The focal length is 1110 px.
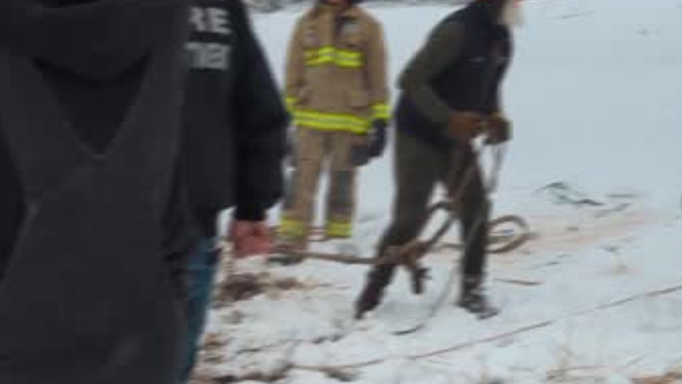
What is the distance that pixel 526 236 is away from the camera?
268 inches

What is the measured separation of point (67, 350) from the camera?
1.57 meters

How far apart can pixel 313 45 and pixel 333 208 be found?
3.94 ft

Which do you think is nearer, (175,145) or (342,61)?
(175,145)

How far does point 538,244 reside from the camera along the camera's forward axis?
8056 millimetres

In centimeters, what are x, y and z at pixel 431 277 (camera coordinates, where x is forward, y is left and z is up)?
(706, -58, -55)

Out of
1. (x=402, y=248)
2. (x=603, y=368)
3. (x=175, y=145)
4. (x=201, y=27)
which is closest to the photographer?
(x=175, y=145)

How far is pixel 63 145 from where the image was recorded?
1508mm

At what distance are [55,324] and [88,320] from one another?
0.17ft

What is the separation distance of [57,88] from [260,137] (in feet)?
4.44

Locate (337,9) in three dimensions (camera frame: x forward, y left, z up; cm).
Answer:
(790, 2, 129)

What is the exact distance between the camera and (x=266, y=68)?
2.89 metres

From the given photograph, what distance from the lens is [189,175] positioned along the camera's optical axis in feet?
8.05

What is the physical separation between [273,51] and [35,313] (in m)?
19.3

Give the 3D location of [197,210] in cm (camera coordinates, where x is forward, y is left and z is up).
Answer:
(260, 34, -4)

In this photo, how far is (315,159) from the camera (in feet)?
27.1

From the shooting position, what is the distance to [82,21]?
60.2 inches

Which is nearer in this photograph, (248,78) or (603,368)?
(248,78)

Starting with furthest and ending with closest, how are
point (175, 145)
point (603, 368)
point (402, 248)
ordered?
point (402, 248)
point (603, 368)
point (175, 145)

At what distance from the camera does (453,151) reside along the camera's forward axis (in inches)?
242

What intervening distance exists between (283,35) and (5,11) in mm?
22056

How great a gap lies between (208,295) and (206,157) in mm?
415

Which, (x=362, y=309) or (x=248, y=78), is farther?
(x=362, y=309)
